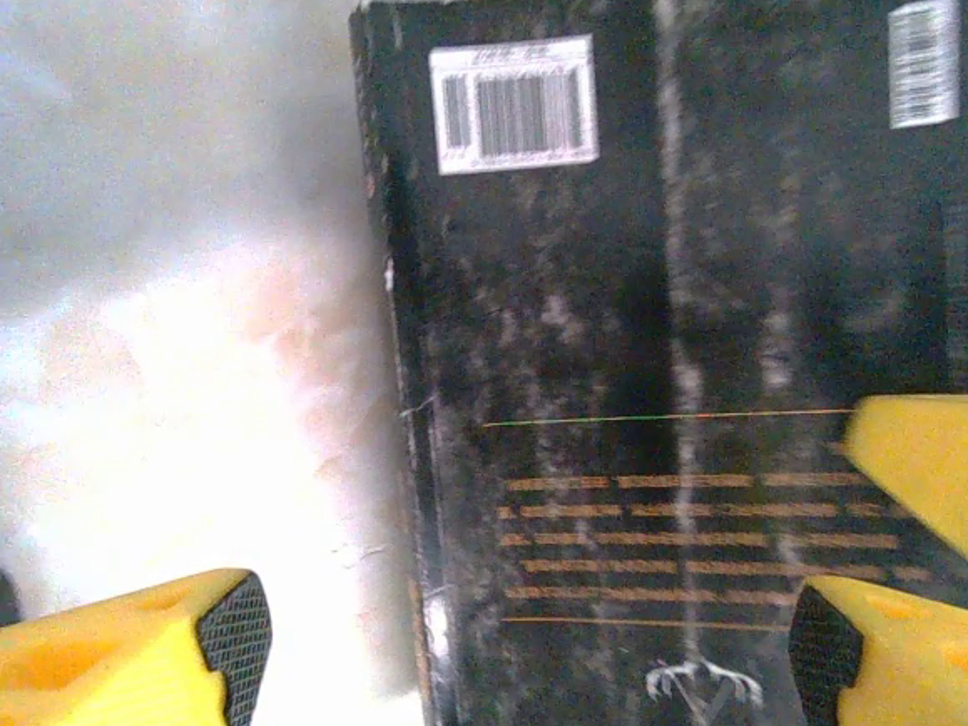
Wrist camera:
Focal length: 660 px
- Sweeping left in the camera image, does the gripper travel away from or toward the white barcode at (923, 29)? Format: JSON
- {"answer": "away from"}
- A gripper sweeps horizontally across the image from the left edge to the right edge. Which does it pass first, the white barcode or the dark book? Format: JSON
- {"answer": "the dark book"}
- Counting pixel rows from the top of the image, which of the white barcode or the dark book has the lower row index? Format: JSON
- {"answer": "the white barcode"}
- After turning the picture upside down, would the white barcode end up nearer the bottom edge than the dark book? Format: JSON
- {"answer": "yes"}
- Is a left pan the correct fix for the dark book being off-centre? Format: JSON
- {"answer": "no"}
